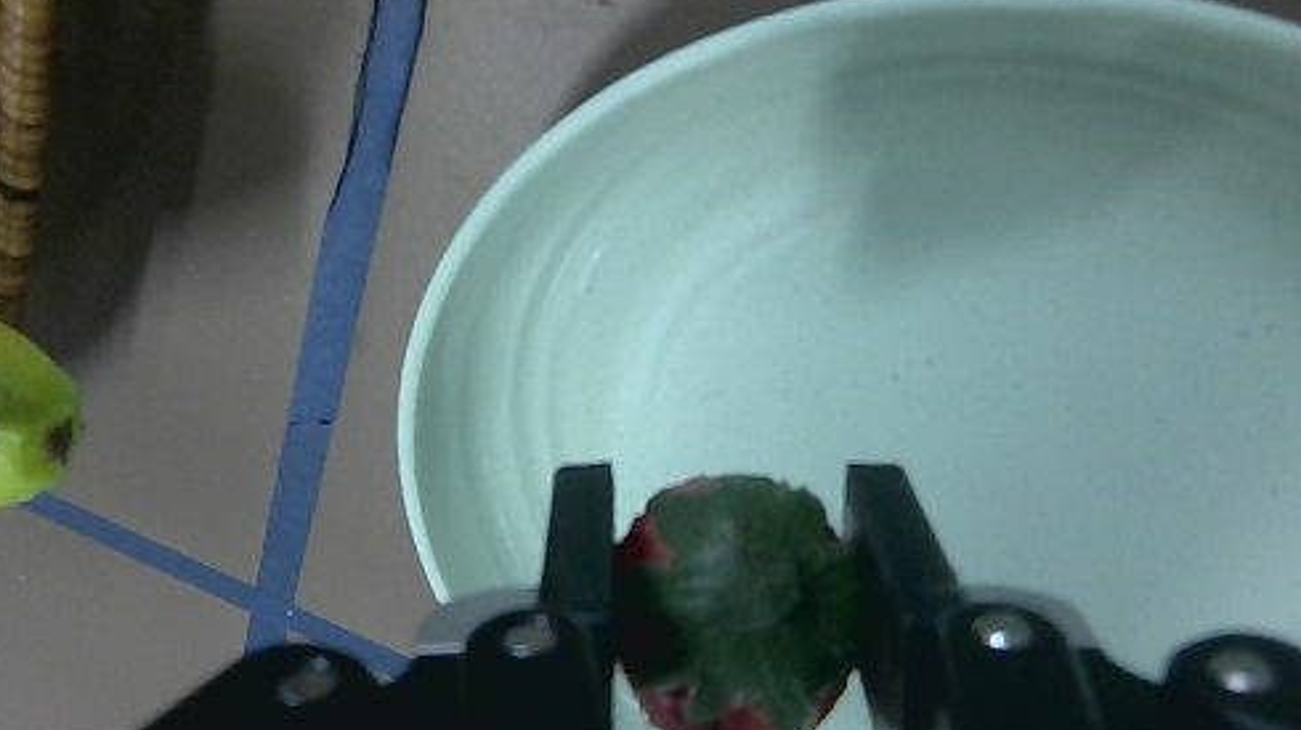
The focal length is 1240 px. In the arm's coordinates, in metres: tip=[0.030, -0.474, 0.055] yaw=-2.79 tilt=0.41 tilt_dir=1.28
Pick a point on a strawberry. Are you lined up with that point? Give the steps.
Strawberry: pixel (734, 574)
Going straight down, the gripper lands at: (734, 534)
Gap right in the picture ≈ 0.005 m
Gap up in the picture ≈ 0.017 m, ignoring height (the point only appears below the landing spot because of the viewpoint)
Picture right, in the arm's axes = (cos(yaw), sin(yaw)) = (cos(-2.79), sin(-2.79)) = (-0.939, -0.344)
Picture up, in the arm's axes = (-sin(yaw), cos(yaw)) = (0.344, -0.939)
Move = gap right · picture right + gap up · picture up = 0.005 · (-0.939, -0.344) + 0.017 · (0.344, -0.939) = (0.001, -0.018) m
Goal = tip + move = (0.030, -0.474) + (0.001, -0.018) = (0.031, -0.492) m
Length of the move = √(0.001² + (-0.018)²) = 0.018 m
Lined up (within 0.02 m)? 0.018 < 0.02, so yes
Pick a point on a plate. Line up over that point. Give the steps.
Plate: pixel (1105, 256)
Going straight down, the gripper lands at: (734, 534)
Gap right in the picture ≈ 0.044 m
Gap up in the picture ≈ 0.019 m
Picture right, in the arm's axes = (cos(yaw), sin(yaw)) = (cos(-2.79), sin(-2.79)) = (-0.939, -0.344)
Picture up, in the arm's axes = (-sin(yaw), cos(yaw)) = (0.344, -0.939)
Move = gap right · picture right + gap up · picture up = 0.044 · (-0.939, -0.344) + 0.019 · (0.344, -0.939) = (-0.035, -0.033) m
Goal = tip + move = (0.030, -0.474) + (-0.035, -0.033) = (-0.005, -0.507) m
Length of the move = √((-0.035)² + (-0.033)²) = 0.048 m
Already lined up (within 0.02 m)? 0.048 ≥ 0.02, so no
